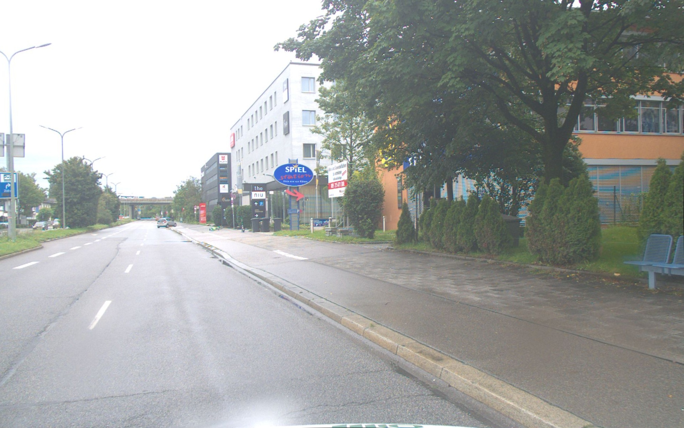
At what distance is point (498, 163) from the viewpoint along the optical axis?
1894cm

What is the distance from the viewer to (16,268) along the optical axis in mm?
18509

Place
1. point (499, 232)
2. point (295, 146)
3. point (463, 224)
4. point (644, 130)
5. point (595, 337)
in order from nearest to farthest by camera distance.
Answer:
1. point (595, 337)
2. point (499, 232)
3. point (463, 224)
4. point (644, 130)
5. point (295, 146)

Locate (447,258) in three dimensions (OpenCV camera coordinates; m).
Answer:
(2.61, 1.20, 15.05)

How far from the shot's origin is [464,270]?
1263cm

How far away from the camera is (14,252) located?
24704 millimetres

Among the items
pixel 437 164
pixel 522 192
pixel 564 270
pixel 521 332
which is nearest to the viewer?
pixel 521 332

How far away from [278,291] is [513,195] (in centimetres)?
1287

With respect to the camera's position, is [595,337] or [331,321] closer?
[595,337]

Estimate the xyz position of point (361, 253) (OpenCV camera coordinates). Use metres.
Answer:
(0.46, 1.34, 19.05)

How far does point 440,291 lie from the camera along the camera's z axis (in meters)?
10.0

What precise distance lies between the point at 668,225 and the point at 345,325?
5113 mm

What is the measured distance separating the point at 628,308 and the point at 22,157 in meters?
36.8

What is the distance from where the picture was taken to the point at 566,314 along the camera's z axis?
7.55 m

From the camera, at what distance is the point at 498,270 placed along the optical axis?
1208cm

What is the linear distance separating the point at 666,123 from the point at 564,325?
27319 millimetres

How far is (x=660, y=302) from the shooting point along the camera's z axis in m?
7.72

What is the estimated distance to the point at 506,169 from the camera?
62.3 feet

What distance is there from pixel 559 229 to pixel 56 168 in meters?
67.5

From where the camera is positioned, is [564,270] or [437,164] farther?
[437,164]

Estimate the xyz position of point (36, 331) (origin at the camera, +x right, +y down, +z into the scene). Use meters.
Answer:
(-4.36, 1.62, 8.06)

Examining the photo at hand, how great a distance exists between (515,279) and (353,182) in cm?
1469

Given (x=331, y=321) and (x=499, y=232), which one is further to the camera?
(x=499, y=232)
